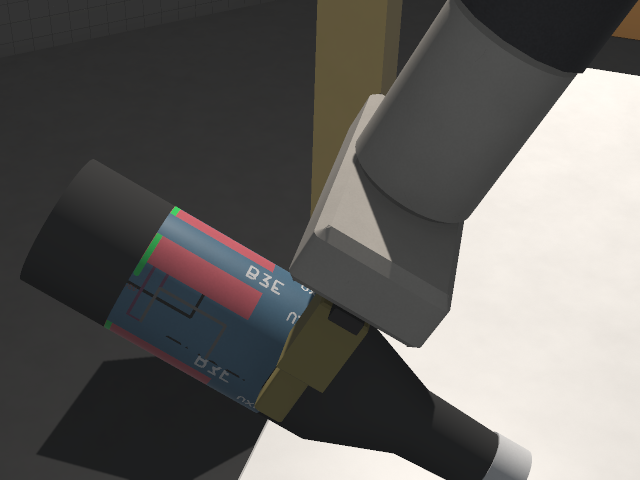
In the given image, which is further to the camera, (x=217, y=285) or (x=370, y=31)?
(x=370, y=31)

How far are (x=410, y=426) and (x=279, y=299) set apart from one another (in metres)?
0.079

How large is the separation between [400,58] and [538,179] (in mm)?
1994

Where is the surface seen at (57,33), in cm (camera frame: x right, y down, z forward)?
(-75.2, -59.1, 296.6)

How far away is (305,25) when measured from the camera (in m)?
3.158

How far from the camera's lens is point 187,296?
1.375 feet

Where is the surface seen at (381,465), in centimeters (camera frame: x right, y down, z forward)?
(4.3, 15.9, 72.8)

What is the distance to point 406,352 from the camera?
0.827m

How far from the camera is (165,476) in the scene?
167.8 centimetres

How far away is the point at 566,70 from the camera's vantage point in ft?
1.137

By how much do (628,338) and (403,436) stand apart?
1.514 feet

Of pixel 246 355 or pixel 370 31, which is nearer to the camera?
pixel 246 355

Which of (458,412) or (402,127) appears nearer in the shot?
(402,127)

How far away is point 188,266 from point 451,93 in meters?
0.133

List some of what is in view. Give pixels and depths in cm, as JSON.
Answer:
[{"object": "bottle", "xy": [241, 326], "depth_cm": 42.1}]

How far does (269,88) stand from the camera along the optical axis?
2.808 m

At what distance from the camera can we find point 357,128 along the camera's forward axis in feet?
1.385

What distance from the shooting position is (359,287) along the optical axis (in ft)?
1.158
